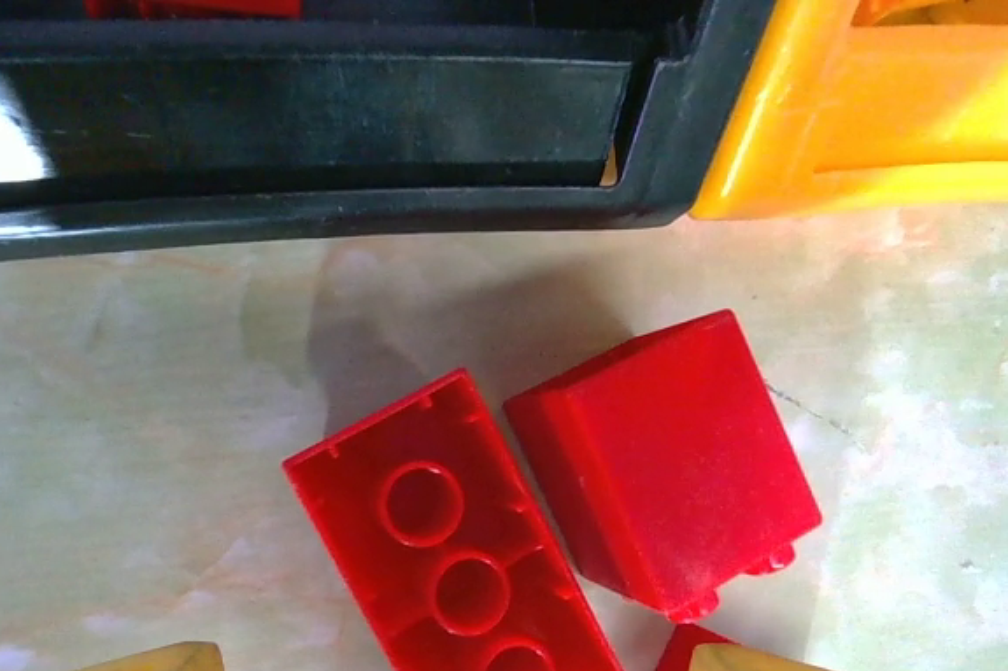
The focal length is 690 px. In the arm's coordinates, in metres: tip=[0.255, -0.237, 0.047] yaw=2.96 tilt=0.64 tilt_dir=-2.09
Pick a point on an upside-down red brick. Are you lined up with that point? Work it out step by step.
Upside-down red brick: at (465, 589)
Where the gripper would land, going straight down: (435, 617)
Gap right in the picture ≈ 0.006 m
Gap up in the picture ≈ 0.003 m
Picture right, in the arm's axes = (cos(yaw), sin(yaw)) = (cos(2.96), sin(2.96)) = (-0.984, 0.181)
Picture up, in the arm's axes = (-sin(yaw), cos(yaw)) = (-0.181, -0.984)
Move = gap right × picture right + gap up × picture up = 0.006 × (-0.984, 0.181) + 0.003 × (-0.181, -0.984) = (-0.006, -0.002) m
Goal = tip + move = (0.255, -0.237) + (-0.006, -0.002) = (0.249, -0.239) m
Distance to move = √((-0.006)² + (-0.002)²) = 0.006 m
Lined up (within 0.02 m)? 0.006 < 0.02, so yes
